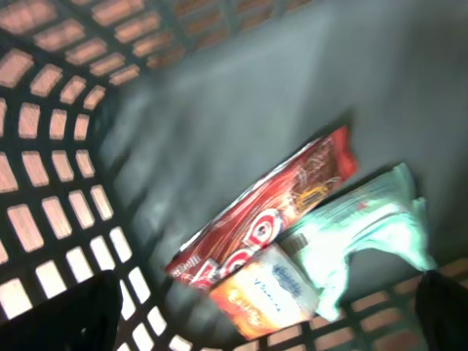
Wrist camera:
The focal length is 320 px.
Question: Which way, right or left, should a helper shove the green packet at pixel x=372, y=219, as seen by the camera, so the gap between it and the gripper grows?
Options: right | left
Answer: right

Question: Splitting the photo into two halves along a vertical line through the gripper, is the green packet at pixel x=372, y=219 found in the left or right part?
Options: left | right
Answer: right

